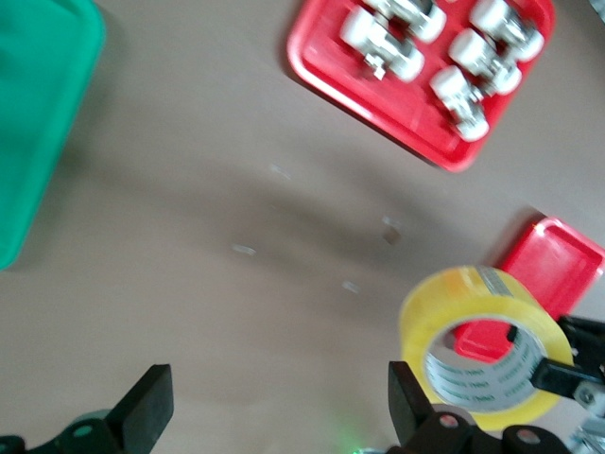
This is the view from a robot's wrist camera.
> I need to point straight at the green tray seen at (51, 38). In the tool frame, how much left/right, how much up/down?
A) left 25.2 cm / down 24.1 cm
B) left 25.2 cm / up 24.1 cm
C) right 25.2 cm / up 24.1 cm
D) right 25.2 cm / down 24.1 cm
B
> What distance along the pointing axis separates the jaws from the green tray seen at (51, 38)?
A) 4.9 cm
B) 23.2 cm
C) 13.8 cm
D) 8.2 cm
B
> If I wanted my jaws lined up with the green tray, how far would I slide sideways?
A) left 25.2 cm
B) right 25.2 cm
A
